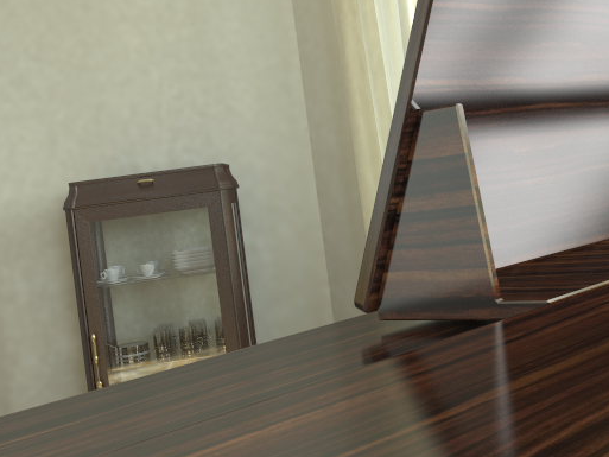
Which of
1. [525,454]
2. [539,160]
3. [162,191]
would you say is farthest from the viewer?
[162,191]

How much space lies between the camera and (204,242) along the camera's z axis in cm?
418

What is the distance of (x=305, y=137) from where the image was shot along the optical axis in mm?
4705

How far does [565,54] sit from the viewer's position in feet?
2.77

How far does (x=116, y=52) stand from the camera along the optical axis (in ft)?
15.4

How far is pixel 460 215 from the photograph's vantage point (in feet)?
2.35

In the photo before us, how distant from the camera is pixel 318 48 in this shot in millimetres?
4595

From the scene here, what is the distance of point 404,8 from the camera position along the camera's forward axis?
3908 mm

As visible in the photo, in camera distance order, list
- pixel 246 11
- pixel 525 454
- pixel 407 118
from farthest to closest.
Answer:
pixel 246 11
pixel 407 118
pixel 525 454

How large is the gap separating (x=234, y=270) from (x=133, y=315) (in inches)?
16.9

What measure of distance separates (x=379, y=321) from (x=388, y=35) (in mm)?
3312

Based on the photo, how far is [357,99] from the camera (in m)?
4.20

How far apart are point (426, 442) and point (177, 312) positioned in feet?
12.8

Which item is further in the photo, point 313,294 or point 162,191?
point 313,294

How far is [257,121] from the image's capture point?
470 centimetres

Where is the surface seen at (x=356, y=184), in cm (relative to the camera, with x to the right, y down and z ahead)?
(23, -19, 454)

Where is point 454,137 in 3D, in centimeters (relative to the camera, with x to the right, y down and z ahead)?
(10, -6, 71)

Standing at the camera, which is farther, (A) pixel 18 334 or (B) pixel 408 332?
(A) pixel 18 334

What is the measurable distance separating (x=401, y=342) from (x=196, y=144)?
13.3ft

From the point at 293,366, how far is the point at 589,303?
0.20m

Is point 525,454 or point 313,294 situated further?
point 313,294

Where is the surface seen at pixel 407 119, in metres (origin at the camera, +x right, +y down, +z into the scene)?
(0.07, -0.08, 0.73)

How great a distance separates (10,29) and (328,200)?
1600mm
